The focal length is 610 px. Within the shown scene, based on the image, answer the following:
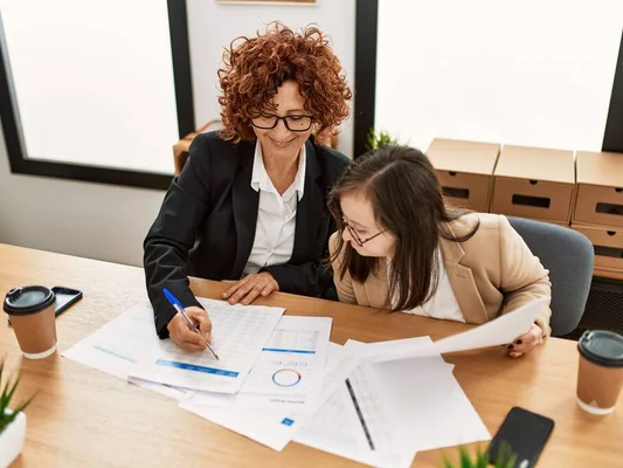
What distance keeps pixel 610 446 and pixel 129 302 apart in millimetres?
1027

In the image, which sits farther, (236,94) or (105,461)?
(236,94)

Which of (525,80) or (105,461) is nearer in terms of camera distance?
(105,461)

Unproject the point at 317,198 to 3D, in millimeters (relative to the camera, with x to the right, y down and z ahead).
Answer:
(16, -99, 1686)

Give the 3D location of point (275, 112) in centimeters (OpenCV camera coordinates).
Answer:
(-9, -30, 149)

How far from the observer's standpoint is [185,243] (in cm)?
161

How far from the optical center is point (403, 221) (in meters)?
1.19

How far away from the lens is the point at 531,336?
1176 millimetres

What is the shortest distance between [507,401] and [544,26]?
1.74 m

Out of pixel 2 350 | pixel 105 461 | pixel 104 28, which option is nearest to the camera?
pixel 105 461

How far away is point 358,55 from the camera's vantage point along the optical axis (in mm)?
2499

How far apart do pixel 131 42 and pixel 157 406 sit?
2218 mm

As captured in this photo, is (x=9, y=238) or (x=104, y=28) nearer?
(x=104, y=28)

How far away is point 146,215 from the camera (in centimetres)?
316

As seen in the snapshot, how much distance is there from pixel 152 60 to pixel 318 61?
1583mm

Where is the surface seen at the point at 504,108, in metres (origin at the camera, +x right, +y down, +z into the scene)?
(0.79, -0.51, 2.46)

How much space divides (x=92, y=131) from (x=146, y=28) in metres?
0.65

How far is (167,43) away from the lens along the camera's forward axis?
278cm

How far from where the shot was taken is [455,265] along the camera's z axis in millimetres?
1334

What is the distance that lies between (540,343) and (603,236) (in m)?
1.04

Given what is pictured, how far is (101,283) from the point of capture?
149cm

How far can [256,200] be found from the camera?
1646mm

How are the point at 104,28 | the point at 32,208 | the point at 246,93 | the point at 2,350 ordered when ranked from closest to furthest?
1. the point at 2,350
2. the point at 246,93
3. the point at 104,28
4. the point at 32,208
